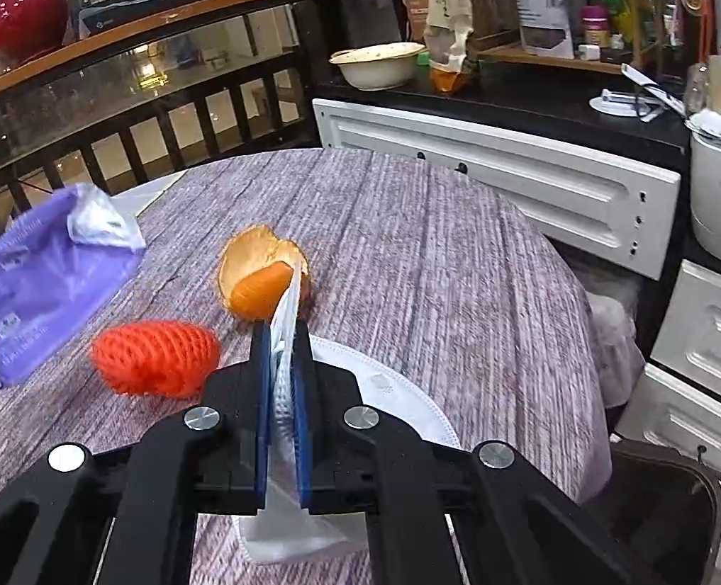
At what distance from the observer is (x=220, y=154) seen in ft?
4.74

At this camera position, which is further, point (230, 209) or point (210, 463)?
point (230, 209)

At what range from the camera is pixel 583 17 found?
58.9cm

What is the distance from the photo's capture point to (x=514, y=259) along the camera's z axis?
360mm

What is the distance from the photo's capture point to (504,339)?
0.965ft

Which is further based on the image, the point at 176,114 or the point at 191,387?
the point at 176,114

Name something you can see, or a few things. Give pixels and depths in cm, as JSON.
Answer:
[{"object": "soft white face mask", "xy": [393, 392], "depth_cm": 14.4}]

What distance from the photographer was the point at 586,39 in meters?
0.60

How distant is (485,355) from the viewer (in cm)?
28.7

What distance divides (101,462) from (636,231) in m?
0.59

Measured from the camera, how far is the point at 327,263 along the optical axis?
40.3 centimetres

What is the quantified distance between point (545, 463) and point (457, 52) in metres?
0.61

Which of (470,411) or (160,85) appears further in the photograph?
(160,85)

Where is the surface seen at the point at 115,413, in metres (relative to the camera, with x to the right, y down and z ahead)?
(-0.178, 0.099, 0.283)

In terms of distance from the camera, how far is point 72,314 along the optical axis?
25.1 cm

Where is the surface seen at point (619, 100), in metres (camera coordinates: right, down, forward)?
(0.384, -0.247, 0.498)

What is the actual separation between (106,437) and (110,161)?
1.28m

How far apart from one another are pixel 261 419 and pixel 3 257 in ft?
0.92
